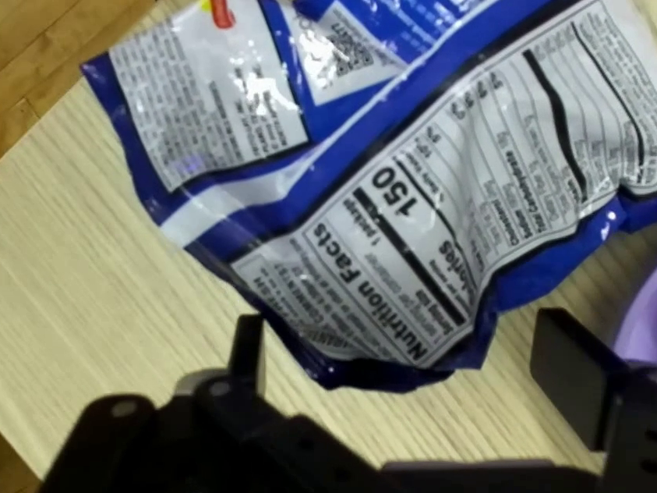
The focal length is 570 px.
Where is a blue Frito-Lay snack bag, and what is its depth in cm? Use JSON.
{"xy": [408, 227], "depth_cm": 13.0}
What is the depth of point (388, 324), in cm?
13.6
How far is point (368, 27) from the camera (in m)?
0.129
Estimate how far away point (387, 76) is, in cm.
12.8
